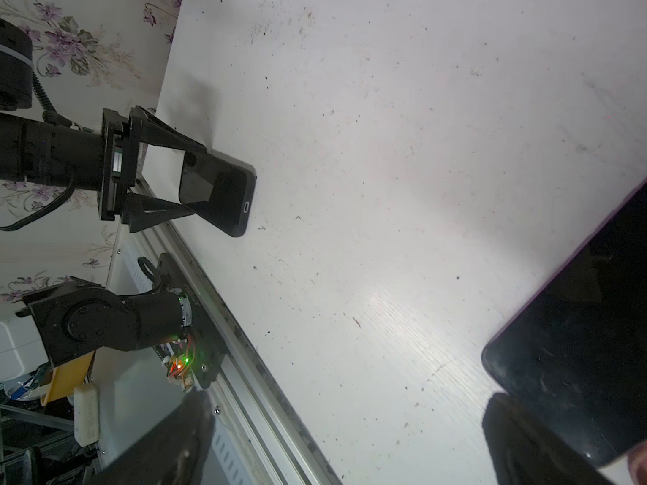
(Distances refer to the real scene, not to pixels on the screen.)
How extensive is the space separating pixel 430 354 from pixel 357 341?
0.06m

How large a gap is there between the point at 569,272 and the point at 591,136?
68 millimetres

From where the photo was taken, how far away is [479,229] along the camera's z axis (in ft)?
0.57

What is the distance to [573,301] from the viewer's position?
0.454ft

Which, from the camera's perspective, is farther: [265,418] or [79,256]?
[79,256]

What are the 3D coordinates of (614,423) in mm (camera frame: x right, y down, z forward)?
(144, 84, 128)

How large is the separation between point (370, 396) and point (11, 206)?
635mm

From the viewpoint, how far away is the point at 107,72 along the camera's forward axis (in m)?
0.49

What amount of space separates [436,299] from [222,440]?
0.32 m

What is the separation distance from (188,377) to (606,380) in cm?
42.0

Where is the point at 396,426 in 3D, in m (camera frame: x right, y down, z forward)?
(0.056, 0.130, 0.210)

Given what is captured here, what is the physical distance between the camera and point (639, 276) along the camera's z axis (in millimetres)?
122

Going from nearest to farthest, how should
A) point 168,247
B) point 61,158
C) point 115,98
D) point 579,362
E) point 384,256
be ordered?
point 579,362 < point 384,256 < point 61,158 < point 168,247 < point 115,98

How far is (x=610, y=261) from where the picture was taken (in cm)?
12.8

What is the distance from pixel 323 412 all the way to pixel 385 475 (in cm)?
6.8

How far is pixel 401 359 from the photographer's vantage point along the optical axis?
207 mm

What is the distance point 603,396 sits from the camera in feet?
0.43

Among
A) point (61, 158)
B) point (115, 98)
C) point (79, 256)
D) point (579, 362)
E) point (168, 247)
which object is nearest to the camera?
point (579, 362)

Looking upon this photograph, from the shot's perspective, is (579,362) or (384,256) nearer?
(579,362)

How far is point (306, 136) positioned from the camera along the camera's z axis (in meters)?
0.27

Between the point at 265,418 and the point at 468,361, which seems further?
the point at 265,418

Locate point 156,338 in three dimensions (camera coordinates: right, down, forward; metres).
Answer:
(-0.202, 0.111, 0.366)

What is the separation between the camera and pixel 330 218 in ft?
0.83
